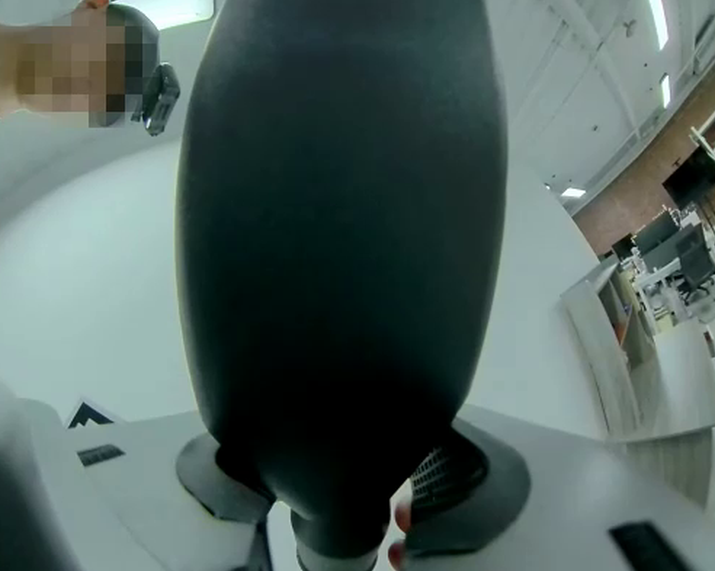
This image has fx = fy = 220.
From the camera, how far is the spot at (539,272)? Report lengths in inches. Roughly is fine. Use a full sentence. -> The estimated depth of the spot at (539,272) from the camera is 29 in.
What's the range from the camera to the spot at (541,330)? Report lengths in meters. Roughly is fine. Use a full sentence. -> The spot at (541,330) has a depth from the camera of 0.61 m.
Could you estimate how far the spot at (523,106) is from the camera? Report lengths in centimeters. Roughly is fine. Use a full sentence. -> From the lens, the spot at (523,106) is about 139 cm away.
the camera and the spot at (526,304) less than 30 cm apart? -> nope
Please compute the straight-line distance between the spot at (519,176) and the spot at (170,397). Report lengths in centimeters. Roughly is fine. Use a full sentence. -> Between the spot at (519,176) and the spot at (170,397), the distance is 182 cm.
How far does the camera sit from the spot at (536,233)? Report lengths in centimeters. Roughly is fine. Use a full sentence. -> Seen from the camera, the spot at (536,233) lies at a depth of 85 cm.
